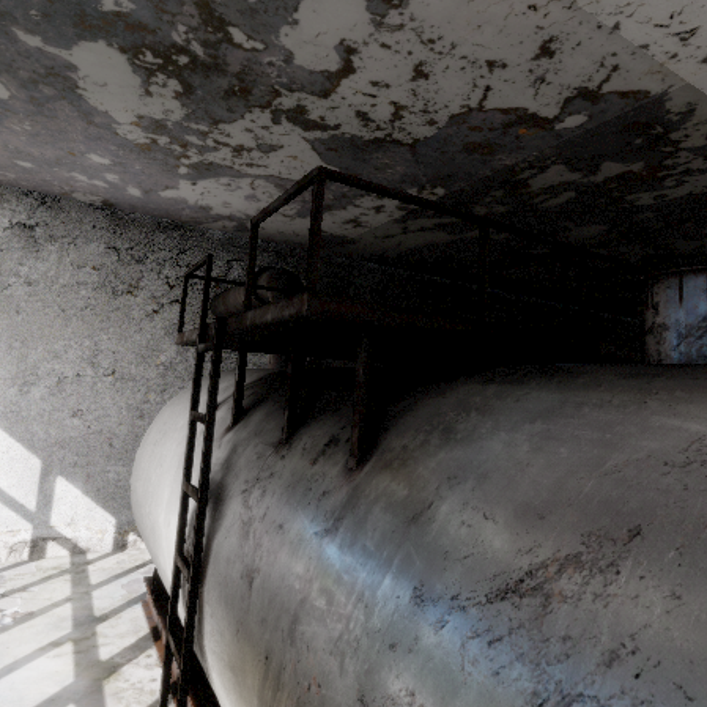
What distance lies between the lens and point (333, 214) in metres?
9.96

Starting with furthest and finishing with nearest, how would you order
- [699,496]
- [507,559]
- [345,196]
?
[345,196] → [507,559] → [699,496]

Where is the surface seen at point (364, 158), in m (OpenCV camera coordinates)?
(0.18, -2.93, 7.37)

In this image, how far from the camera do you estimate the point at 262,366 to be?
12061 mm

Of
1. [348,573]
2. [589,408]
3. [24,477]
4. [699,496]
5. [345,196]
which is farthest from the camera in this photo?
[24,477]

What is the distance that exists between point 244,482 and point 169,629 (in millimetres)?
1567

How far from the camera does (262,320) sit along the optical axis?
133 inches

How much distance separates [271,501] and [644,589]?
97.4 inches

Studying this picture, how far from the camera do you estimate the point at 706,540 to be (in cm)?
138

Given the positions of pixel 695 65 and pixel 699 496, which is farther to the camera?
pixel 695 65

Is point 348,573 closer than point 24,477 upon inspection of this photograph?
Yes

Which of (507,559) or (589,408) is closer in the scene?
(507,559)

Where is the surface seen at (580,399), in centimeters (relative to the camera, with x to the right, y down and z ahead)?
(105, 20, 229)

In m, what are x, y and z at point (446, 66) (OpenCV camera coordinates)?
(0.98, -3.03, 5.11)

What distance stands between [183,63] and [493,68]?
3359 millimetres

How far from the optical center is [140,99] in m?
6.28

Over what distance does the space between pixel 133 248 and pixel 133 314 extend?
1.40m

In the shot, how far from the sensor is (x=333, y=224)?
34.6ft

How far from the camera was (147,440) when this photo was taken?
25.8 ft

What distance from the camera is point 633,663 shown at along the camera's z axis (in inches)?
52.0

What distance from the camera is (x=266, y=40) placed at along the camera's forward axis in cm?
494

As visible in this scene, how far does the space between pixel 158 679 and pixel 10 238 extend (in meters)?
8.12

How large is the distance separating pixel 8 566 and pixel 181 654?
7412 millimetres
